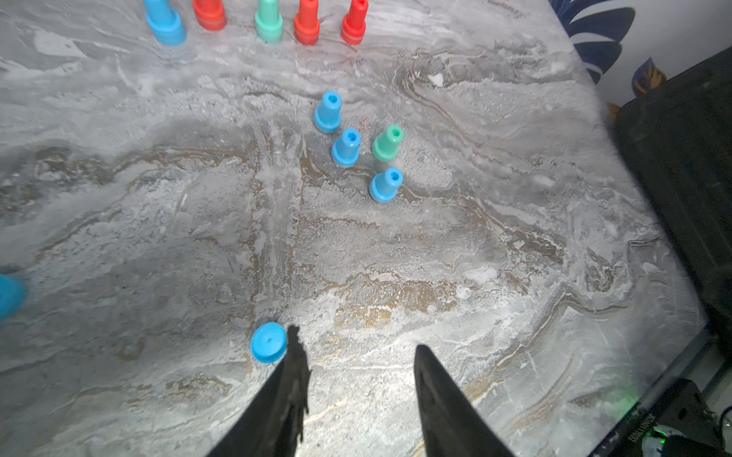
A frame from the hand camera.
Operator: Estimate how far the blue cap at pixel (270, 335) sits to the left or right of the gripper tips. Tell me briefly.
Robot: That's 2.6 inches left.
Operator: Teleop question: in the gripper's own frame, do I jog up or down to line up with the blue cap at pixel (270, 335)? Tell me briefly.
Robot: The gripper should go down.
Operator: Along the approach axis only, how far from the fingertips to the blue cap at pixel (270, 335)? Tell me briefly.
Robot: Still 2.7 inches.
